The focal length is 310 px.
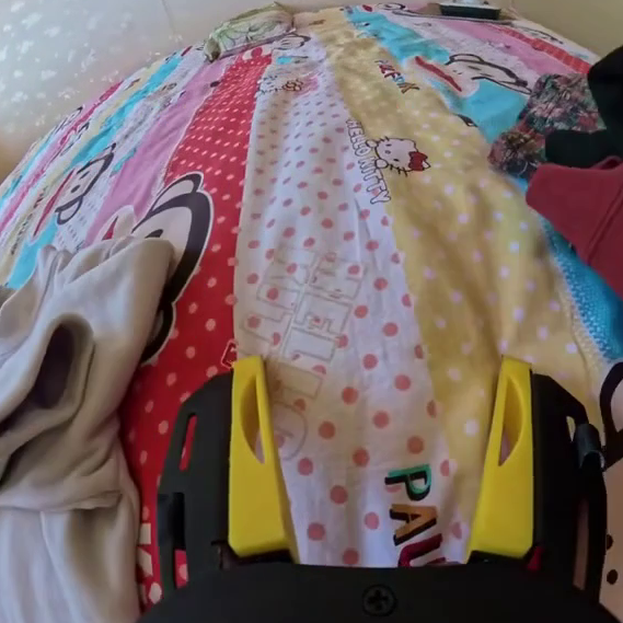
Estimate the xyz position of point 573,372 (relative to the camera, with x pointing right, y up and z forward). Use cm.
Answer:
(13.9, -2.8, 12.2)

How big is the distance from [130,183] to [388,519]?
1.422 ft

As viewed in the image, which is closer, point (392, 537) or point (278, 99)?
point (392, 537)

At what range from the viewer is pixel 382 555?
9.8cm

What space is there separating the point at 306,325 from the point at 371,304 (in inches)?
1.50

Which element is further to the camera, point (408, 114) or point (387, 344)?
point (408, 114)

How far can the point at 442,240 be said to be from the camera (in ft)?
0.587

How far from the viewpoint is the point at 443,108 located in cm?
26.7

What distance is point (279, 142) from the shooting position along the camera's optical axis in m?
0.292

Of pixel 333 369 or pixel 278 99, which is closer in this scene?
pixel 333 369

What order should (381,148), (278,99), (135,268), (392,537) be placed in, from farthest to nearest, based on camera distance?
(278,99) > (381,148) > (135,268) > (392,537)

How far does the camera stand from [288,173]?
0.830ft

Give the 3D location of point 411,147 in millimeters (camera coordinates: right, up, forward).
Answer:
(78, 144, 238)

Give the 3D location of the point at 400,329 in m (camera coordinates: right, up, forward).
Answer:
(0.045, -0.008, 0.153)

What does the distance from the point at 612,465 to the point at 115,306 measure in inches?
11.85

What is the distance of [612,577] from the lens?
0.058m

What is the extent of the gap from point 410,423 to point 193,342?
13.6cm

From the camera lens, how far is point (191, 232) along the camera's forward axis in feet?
0.795

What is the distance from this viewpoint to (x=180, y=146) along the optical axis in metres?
0.353

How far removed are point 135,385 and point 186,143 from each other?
0.305 meters

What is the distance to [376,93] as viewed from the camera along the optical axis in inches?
12.14

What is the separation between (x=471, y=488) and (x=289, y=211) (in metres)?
0.209

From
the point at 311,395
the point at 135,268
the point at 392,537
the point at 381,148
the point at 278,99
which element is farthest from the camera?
the point at 278,99
